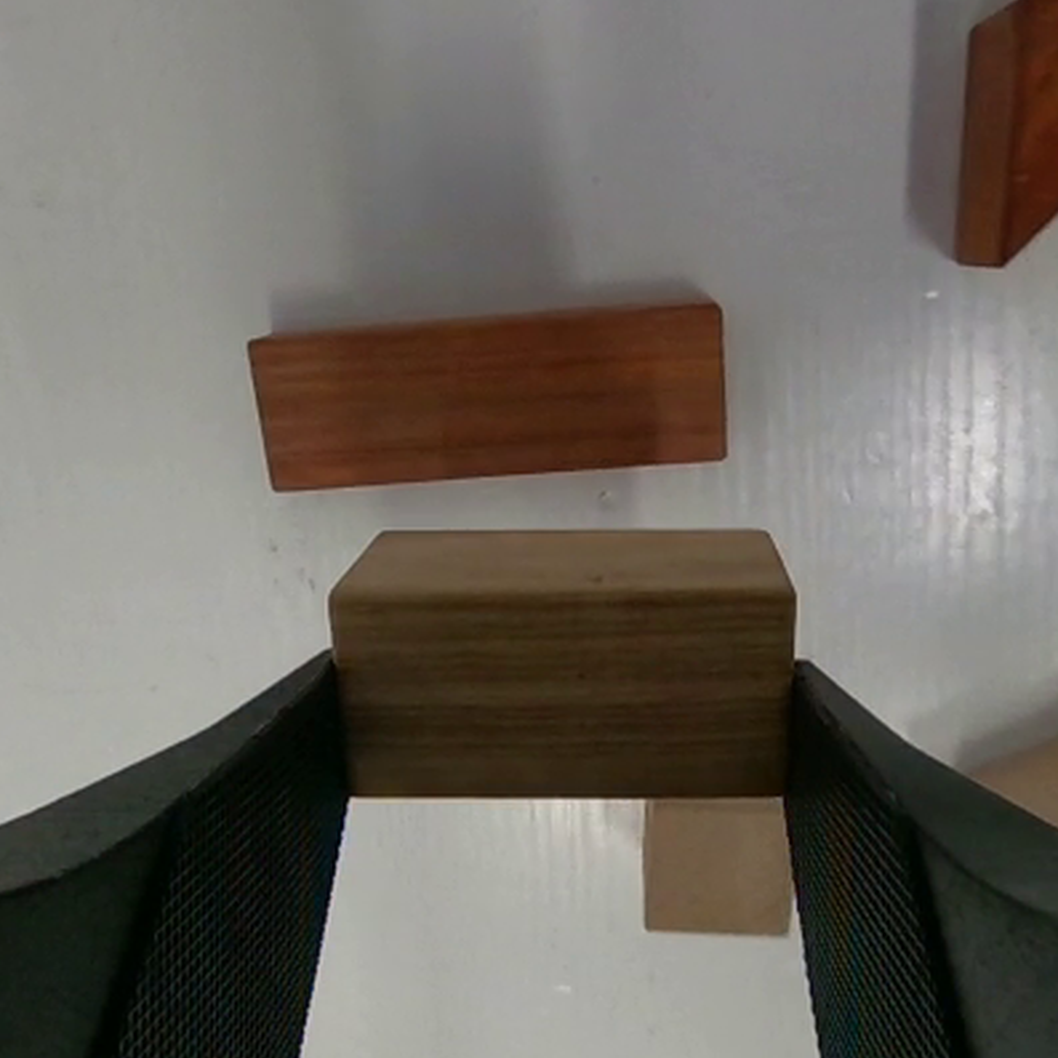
1. Advising a photographer using on-camera flash on two matching objects: which risks being underexposed, the reddish bar seen at (486, 395) or the dull brown block seen at (558, 662)?
the reddish bar
2. Suppose a laser rangefinder on the camera measures both. Which reflection returns later, the dull brown block seen at (558, 662) or the reddish bar seen at (486, 395)?
the reddish bar
